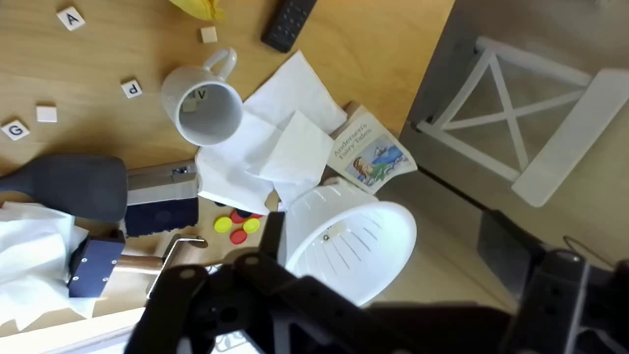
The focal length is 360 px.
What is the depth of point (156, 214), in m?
0.538
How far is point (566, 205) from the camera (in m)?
1.098
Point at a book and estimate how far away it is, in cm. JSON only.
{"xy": [378, 160], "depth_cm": 73.0}
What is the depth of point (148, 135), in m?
0.496
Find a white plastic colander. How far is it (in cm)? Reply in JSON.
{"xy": [363, 246], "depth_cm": 72.4}
